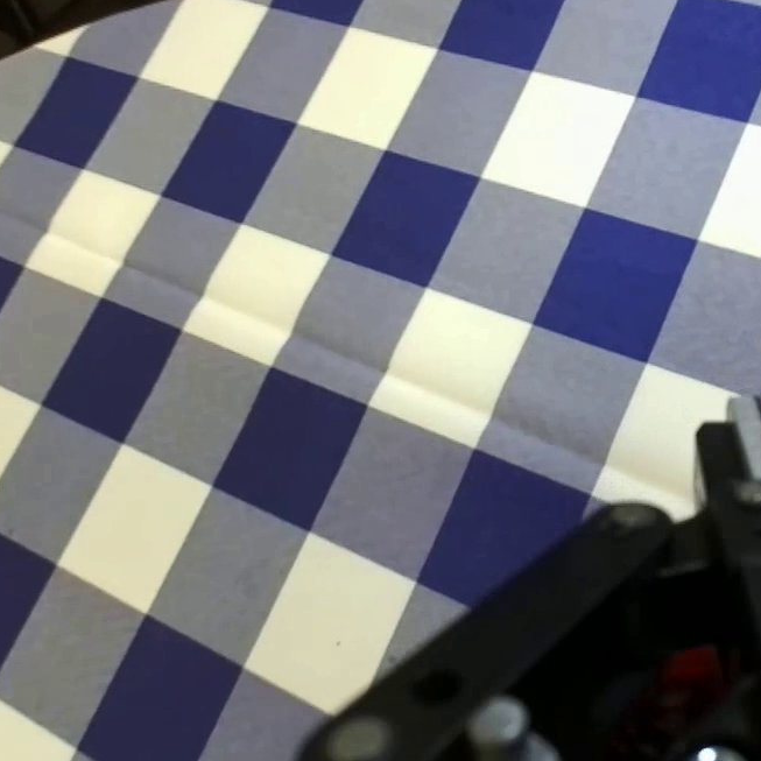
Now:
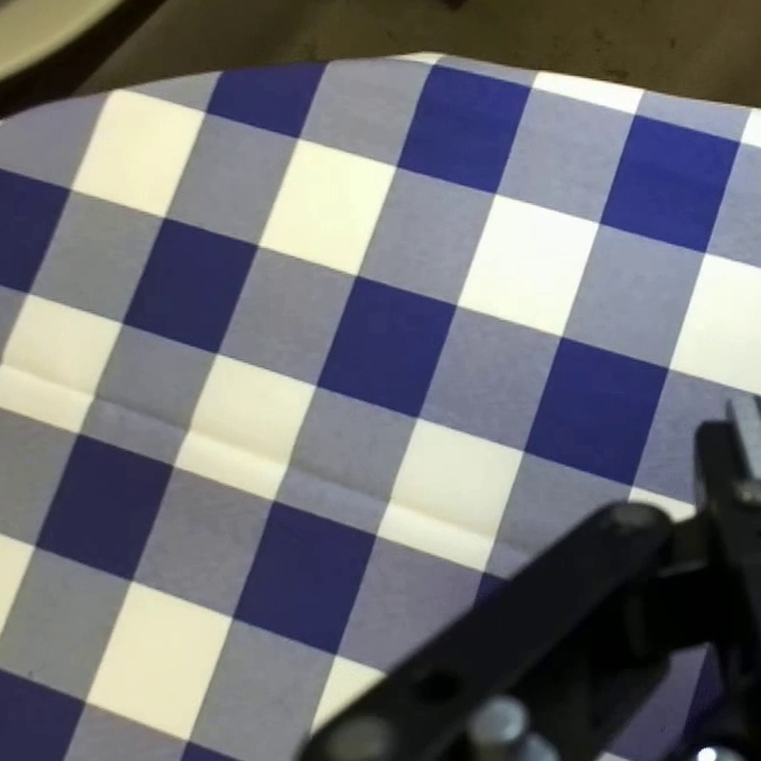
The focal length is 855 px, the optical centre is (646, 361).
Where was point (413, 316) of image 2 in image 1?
[435, 188]
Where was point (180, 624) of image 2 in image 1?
[159, 489]
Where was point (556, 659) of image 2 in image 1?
on the gripper
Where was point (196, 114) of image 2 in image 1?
[260, 9]
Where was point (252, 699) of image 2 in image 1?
[216, 574]
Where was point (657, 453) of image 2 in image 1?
[677, 330]
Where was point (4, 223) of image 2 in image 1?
[75, 108]
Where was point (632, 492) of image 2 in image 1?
[646, 370]
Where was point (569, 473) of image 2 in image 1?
[579, 347]
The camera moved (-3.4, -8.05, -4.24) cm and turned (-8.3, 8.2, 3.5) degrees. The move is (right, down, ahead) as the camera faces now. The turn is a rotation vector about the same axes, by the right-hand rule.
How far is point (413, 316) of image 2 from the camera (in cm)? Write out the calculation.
In image 1: (435, 188)
Lens distortion: small
With the camera's turn undone = (435, 188) rotated by (8.3, -8.2, -3.5) degrees = (272, 60)
Disparity in y = 60 - 316 = -256 px
Pixels from centre = 60 - 361 = -301 px
Depth = (focal length · move down - pixels from centre · move ahead) / disparity = (855 · (-8.05) - (-301) · (-4.24)) / (-256) = (-6882.75 - 1276.24) / (-256) = -8158.99 / (-256) = 31.9 cm
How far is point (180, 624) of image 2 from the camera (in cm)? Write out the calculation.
In image 1: (159, 489)
Lens distortion: small
With the camera's turn undone = (159, 489) rotated by (8.3, -8.2, -3.5) degrees = (-4, 406)
Disparity in y = 406 - 624 = -218 px
Pixels from centre = 406 - 361 = 45 px
Depth = (focal length · move down - pixels from centre · move ahead) / disparity = (855 · (-8.05) - 45 · (-4.24)) / (-218) = (-6882.75 - (-190.8)) / (-218) = -6691.95 / (-218) = 30.7 cm
